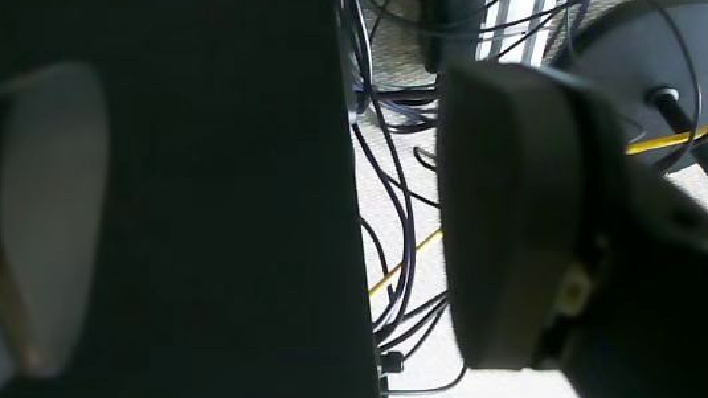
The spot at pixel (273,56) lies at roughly 0.433 metres from the camera.
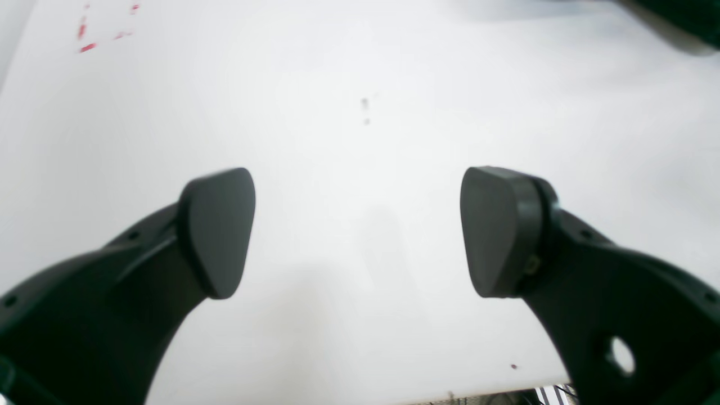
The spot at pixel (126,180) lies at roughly 0.281 metres from the camera.
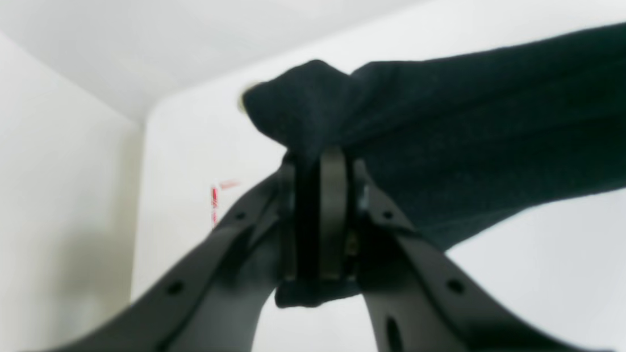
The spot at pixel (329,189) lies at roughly 0.097 metres from the camera.
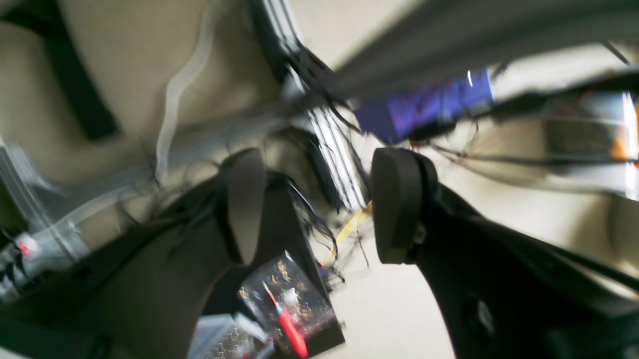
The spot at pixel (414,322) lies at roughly 0.394 metres from the camera.
